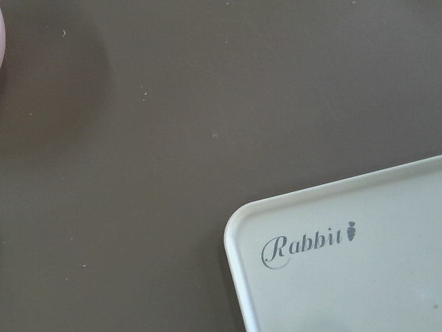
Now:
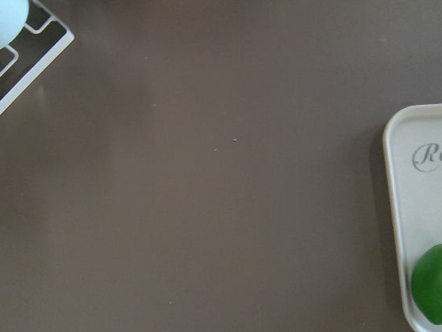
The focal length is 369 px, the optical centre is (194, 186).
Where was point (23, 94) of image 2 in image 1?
out of view
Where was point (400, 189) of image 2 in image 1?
[253, 292]
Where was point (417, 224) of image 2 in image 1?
[276, 328]
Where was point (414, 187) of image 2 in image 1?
[267, 287]
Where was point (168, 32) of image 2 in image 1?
[10, 165]
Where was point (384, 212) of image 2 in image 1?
[241, 319]
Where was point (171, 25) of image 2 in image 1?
[12, 157]
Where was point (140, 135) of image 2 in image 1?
out of view
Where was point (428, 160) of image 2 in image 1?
[278, 255]
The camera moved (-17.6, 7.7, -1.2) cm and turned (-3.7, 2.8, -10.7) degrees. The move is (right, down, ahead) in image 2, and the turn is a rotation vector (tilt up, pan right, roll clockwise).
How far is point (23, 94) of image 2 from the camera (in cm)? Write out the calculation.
Same point in image 1: out of view, so can't triangulate
Depth by eye ≈ 39.2 cm
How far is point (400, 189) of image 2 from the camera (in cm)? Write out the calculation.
Same point in image 1: (253, 292)
Lens distortion: small
Corrected for the turn = (253, 292) rotated by (3.7, -2.8, 10.7) degrees = (216, 273)
Shift in x = 216 - 400 = -184 px
Pixels from centre = 216 - 194 = 22 px
Depth = (focal length × move right - pixels from centre × move ahead) / shift = (369 × (-17.6) - 22 × (-1.2)) / (-184) = (-6494.4 - (-26.4)) / (-184) = -6468 / (-184) = 35.2 cm
